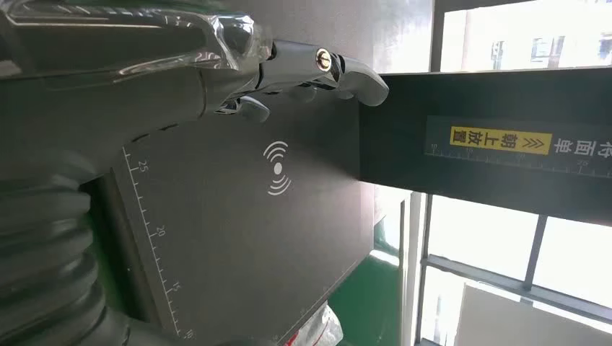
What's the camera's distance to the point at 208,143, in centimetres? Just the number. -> 26.7
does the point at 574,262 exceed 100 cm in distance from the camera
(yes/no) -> yes
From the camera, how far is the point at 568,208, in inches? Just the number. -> 13.4
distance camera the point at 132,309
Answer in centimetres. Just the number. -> 25.2
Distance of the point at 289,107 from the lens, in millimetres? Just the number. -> 348
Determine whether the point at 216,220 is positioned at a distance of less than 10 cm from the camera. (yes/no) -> no
